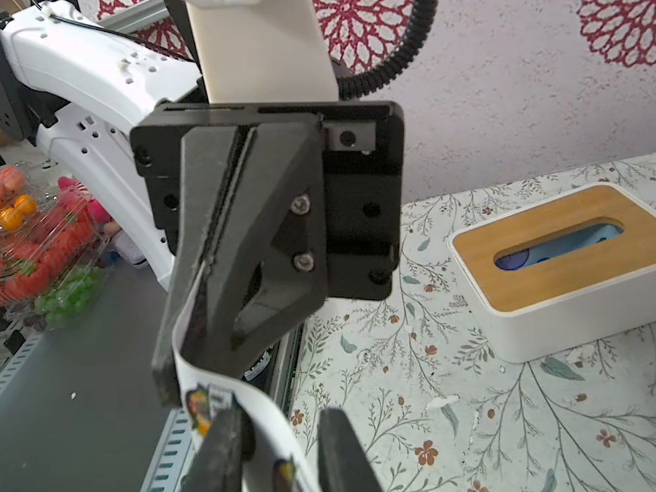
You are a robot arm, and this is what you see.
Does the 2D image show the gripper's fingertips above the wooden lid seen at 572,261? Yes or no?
no
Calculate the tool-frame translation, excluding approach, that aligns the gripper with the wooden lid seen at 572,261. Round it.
right by 26 cm; down by 15 cm
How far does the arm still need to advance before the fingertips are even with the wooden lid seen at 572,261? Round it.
around 27 cm
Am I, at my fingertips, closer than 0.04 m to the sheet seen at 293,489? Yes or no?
yes
